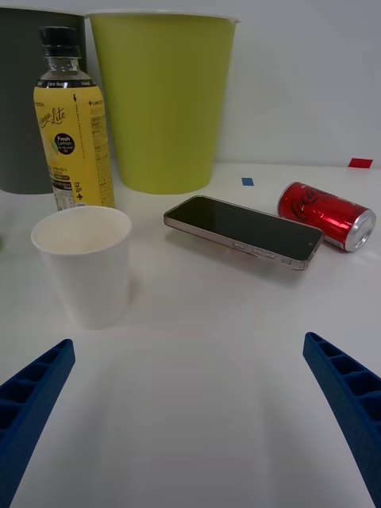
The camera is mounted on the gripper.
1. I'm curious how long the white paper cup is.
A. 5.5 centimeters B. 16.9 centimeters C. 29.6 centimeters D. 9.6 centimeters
D.
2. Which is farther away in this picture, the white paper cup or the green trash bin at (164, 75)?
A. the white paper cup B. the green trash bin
B.
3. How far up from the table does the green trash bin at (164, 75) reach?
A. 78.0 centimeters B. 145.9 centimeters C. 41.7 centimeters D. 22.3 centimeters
D.
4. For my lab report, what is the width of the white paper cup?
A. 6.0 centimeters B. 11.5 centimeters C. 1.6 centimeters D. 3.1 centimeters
A.
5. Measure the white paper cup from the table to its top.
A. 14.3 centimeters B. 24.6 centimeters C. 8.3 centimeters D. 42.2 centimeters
C.
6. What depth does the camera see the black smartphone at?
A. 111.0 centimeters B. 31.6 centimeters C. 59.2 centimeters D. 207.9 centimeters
B.
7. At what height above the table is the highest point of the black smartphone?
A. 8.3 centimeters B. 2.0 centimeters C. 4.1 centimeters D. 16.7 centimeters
C.
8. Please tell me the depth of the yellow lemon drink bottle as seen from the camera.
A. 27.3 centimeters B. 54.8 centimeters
A.
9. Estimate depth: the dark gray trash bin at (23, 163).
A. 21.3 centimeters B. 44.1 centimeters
B.
